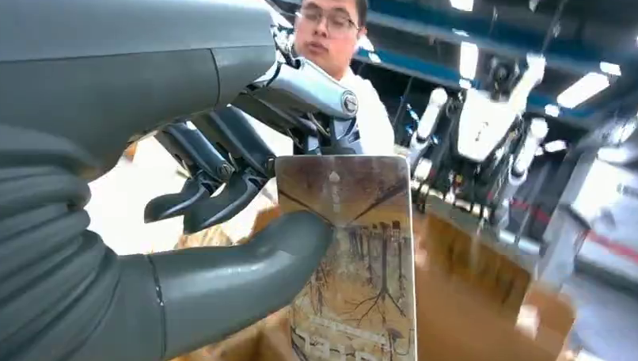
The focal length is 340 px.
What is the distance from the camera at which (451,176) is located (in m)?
1.937

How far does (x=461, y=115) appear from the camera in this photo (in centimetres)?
180.1

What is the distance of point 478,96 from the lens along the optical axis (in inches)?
68.49

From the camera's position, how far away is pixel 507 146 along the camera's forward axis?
1.790 meters

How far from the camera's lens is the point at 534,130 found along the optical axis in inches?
66.88

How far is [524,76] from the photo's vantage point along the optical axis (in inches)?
66.71

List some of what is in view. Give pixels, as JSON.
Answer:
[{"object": "brown picture card", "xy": [355, 266]}]
